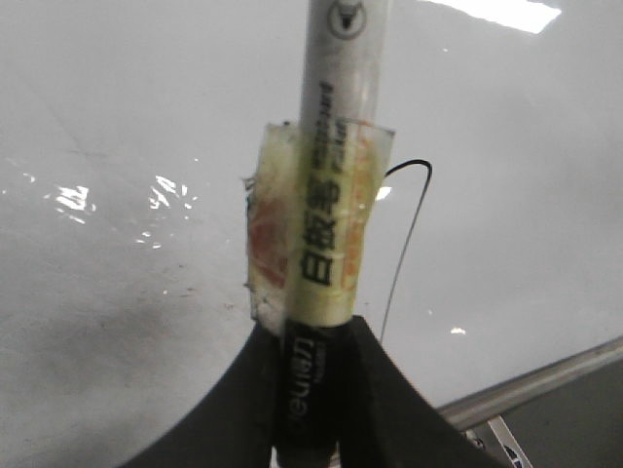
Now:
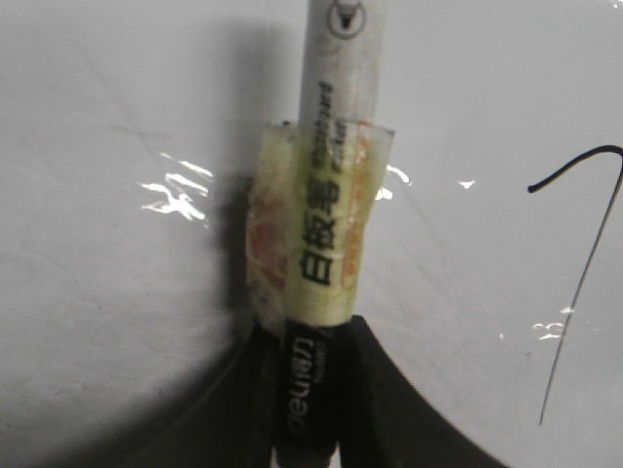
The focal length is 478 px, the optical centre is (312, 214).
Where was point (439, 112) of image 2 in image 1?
hidden
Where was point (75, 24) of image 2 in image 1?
[53, 99]
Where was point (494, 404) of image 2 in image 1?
hidden
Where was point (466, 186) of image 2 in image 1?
hidden
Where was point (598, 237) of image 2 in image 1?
[411, 227]
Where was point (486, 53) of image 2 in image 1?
hidden
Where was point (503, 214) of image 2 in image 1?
hidden
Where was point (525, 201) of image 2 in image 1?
hidden
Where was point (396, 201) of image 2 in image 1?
hidden
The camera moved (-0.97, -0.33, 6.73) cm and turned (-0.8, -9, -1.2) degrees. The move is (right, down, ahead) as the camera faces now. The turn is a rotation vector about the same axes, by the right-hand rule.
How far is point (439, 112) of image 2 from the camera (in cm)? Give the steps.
Match in image 1: hidden, so can't triangulate
Depth by eye ~ 12.9 cm
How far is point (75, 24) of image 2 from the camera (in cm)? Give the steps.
Match in image 1: (53, 99)
Lens distortion: small
Corrected for the turn = (53, 99) rotated by (0.8, 9, 1.2) degrees = (145, 96)
Parallax in y = 96 - 24 = 72 px
Pixels from centre = 96 - 214 = -118 px
Depth = (focal length * move down - pixels from centre * move ahead) / parallax = (478 * (-0.33) - (-118) * 6.73) / 72 = (-157.74 - (-794.14)) / 72 = 636.4 / 72 = 8.8 cm
